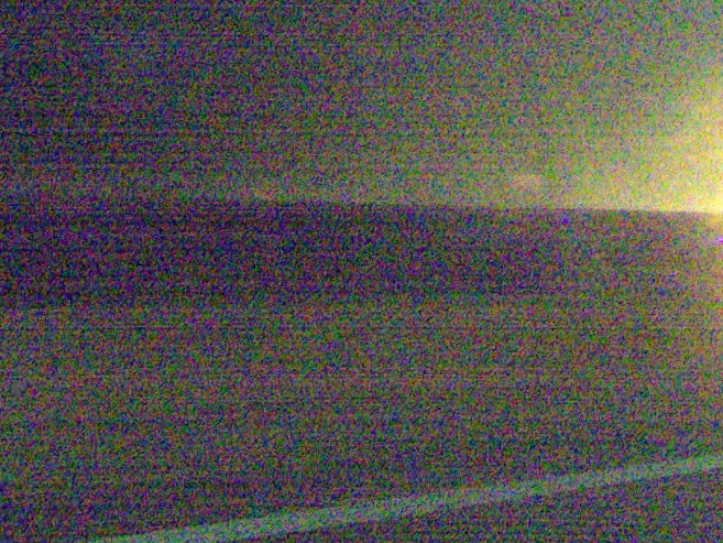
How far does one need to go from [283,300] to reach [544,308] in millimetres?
2094

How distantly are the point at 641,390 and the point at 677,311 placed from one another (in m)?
0.79

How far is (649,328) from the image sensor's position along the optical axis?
8390 mm

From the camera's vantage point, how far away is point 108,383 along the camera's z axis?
20.2 ft

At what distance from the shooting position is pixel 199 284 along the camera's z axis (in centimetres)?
666

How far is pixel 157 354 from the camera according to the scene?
248 inches

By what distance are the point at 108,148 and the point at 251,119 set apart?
620 cm

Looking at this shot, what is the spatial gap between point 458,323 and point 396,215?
2343 millimetres

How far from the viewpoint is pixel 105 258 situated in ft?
22.9

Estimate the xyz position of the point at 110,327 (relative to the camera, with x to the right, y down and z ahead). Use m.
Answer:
(-1.41, 0.30, 6.10)

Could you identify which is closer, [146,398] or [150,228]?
[146,398]

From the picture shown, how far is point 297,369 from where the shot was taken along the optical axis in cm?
672

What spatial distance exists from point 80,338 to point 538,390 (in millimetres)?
3237

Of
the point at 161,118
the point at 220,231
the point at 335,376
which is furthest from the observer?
the point at 161,118

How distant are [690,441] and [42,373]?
395 cm

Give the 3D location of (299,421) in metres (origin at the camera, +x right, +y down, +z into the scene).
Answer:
(-0.37, 0.86, 6.59)

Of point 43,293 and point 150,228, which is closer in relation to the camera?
point 43,293

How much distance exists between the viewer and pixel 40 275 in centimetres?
655

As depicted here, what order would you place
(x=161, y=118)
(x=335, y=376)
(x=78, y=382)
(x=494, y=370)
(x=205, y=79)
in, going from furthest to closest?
(x=205, y=79) > (x=161, y=118) > (x=494, y=370) > (x=335, y=376) > (x=78, y=382)

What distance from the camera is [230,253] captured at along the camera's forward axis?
25.1 feet

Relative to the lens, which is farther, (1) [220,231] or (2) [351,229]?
(2) [351,229]

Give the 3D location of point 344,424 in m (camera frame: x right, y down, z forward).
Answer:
(-0.10, 0.89, 6.69)

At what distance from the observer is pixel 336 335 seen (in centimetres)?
687
